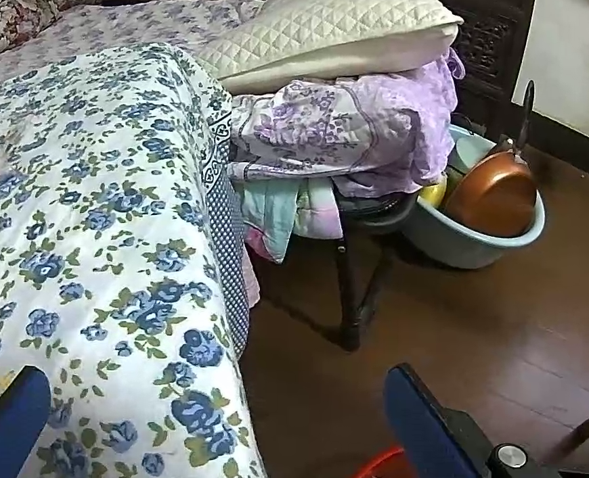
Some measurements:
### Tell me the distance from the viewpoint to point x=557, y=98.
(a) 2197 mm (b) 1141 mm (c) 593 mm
(b)

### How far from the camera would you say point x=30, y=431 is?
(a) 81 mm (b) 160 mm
(a)

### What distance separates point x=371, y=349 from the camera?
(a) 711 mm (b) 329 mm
(a)

